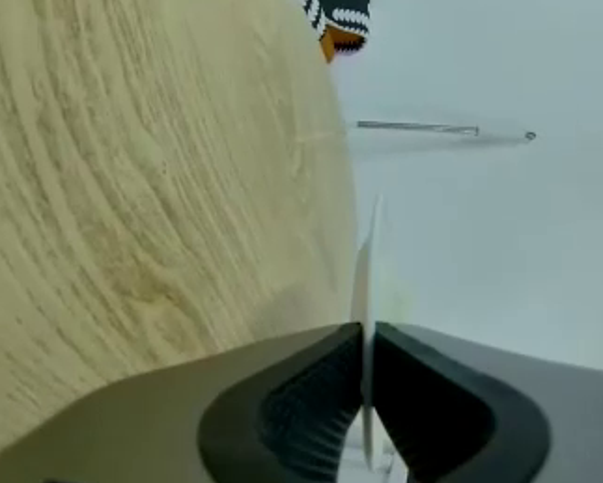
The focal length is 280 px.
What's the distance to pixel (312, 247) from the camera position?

291 mm

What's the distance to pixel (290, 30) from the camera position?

216 mm

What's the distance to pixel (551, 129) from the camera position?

541 mm

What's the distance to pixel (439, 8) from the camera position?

635 mm

